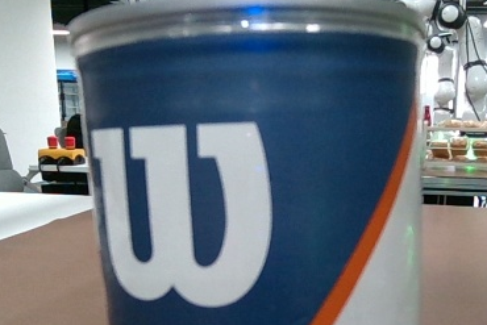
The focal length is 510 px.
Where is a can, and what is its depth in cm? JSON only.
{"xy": [252, 115], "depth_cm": 8.0}
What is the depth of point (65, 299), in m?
0.54
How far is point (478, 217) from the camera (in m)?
1.01
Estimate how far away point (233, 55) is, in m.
0.08
